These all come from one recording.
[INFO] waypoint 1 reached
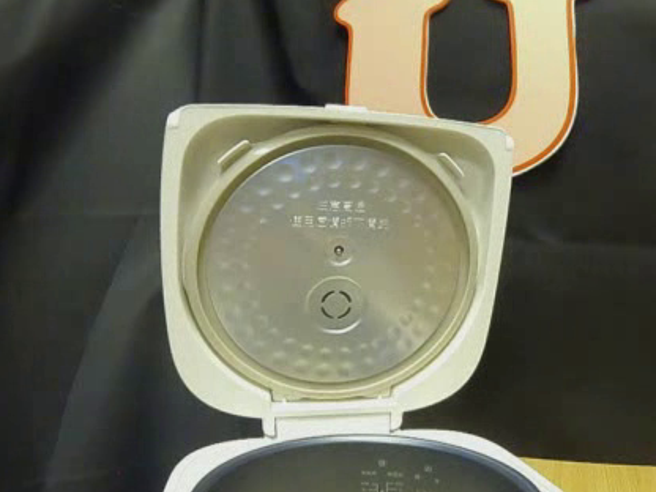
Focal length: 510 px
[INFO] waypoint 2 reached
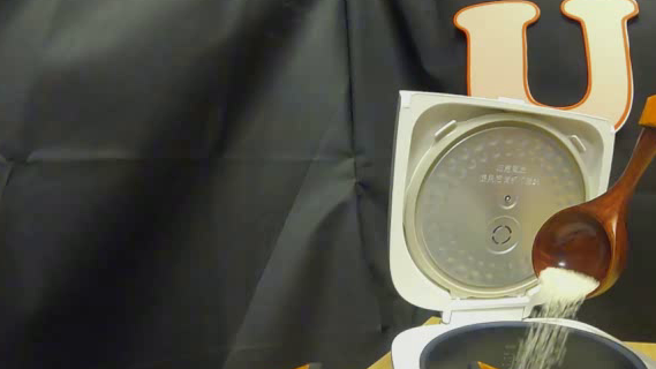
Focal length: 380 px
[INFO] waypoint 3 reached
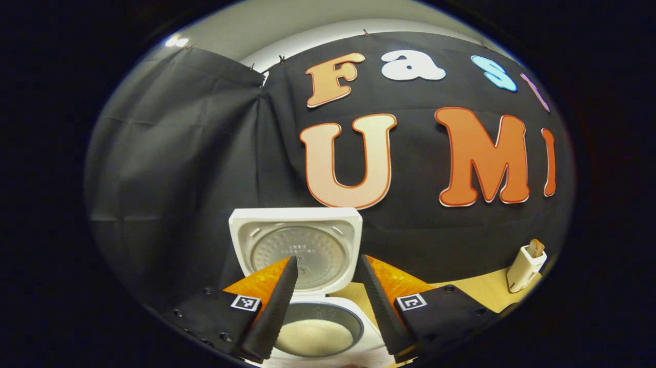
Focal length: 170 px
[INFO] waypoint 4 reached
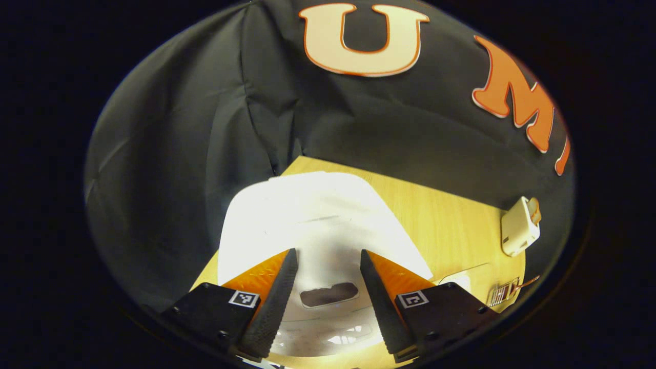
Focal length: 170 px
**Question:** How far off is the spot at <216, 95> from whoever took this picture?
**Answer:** 29.6 cm or so.

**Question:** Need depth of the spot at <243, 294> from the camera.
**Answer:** That's 6.6 cm.

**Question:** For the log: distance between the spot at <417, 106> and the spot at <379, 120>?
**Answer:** ~6.5 cm

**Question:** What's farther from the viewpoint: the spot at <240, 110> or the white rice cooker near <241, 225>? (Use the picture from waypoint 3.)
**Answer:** The spot at <240, 110>.

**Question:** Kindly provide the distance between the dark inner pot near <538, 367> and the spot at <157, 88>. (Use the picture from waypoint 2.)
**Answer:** Best guess: 66.7 cm.

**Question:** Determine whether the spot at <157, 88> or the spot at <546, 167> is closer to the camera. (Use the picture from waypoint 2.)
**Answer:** The spot at <546, 167> sits closer.

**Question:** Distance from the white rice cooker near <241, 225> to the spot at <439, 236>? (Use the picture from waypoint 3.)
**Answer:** 50.0 cm or so.

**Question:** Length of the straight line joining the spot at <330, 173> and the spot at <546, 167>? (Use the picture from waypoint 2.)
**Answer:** It's about 47.7 cm.

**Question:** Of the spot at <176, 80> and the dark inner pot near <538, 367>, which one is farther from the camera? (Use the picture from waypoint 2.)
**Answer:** The spot at <176, 80>, by depth.

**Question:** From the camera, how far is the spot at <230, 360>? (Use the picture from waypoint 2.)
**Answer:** Estimated at 60.2 cm.

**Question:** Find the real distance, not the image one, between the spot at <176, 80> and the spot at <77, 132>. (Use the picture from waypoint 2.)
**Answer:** Just about 18.2 cm.

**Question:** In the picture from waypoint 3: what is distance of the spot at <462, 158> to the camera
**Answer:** Approximately 31.2 cm.

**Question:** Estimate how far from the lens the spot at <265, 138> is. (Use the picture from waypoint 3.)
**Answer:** Roughly 72.5 cm from the viewpoint.

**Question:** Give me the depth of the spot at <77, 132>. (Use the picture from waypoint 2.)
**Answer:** I'd say 42.7 cm.

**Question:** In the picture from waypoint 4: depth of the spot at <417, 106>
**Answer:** The spot at <417, 106> sits about 17.9 cm away.

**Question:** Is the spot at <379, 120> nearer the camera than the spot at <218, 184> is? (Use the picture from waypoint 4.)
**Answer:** yes

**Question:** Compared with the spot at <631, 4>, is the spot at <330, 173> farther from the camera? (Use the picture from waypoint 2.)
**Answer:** yes

